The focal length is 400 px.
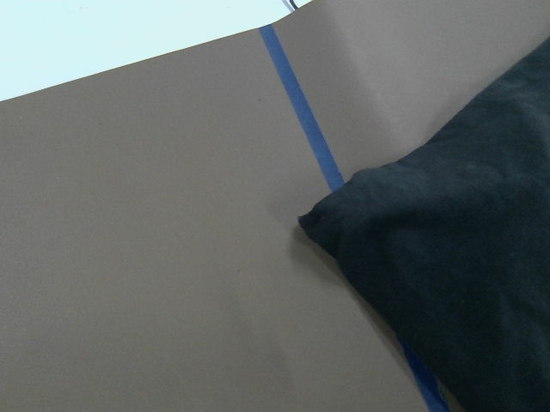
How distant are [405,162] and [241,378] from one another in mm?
155

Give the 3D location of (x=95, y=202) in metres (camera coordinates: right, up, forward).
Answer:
(-0.111, 0.003, 0.247)

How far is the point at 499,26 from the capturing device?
290 mm

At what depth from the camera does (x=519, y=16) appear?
0.293 metres

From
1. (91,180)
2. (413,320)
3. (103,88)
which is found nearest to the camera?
(413,320)

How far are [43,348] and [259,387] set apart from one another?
121 millimetres

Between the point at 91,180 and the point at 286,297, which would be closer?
the point at 286,297

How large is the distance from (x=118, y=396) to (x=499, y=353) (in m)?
0.201

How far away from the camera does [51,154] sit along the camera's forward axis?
0.259 metres

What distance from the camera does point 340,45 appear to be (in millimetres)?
284

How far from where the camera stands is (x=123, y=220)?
0.243 metres

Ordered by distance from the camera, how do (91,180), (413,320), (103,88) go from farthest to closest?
(103,88)
(91,180)
(413,320)

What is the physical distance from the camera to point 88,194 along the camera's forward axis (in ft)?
0.819

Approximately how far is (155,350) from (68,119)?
0.537ft

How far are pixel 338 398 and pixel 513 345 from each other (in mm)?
95

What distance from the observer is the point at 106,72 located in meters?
0.280

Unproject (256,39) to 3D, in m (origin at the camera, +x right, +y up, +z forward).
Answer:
(-0.014, 0.121, 0.287)

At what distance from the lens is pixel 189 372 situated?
213mm

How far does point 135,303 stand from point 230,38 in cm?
19.3

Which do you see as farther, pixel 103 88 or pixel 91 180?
pixel 103 88

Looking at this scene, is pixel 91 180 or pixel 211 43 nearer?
pixel 91 180

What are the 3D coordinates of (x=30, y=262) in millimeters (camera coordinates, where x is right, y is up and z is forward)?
(-145, -32, 236)

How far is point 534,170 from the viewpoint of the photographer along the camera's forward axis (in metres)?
0.226
